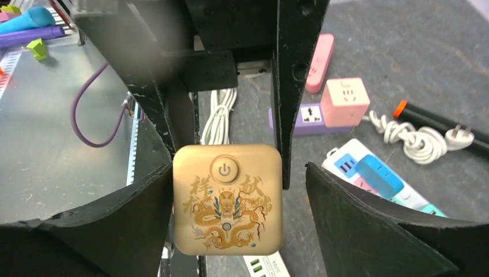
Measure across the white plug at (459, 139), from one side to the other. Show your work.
True size ~ 3.4 cm
Edges: (454, 128), (464, 148)
Apparent size = sqrt((464 - 454)**2 + (148 - 128)**2) = 22 px
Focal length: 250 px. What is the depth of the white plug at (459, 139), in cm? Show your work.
Distance = focal length * true size / apparent size = 250 * 3.4 / 22 = 38.6 cm
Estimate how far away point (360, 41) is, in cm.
58.8
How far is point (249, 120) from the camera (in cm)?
50.5
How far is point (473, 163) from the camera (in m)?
0.420
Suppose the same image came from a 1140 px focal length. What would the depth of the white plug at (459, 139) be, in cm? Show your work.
Distance = focal length * true size / apparent size = 1140 * 3.4 / 22 = 176.2 cm
